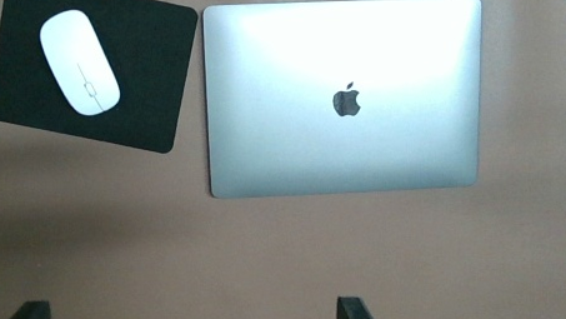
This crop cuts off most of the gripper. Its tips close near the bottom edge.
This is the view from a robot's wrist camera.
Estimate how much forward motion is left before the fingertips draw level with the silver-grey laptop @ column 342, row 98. Estimated 14.8 in.
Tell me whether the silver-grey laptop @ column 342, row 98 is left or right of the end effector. Easy: right.
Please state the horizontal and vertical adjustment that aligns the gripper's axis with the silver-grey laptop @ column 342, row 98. You'd move 5.4 in to the right and 2.4 in up.
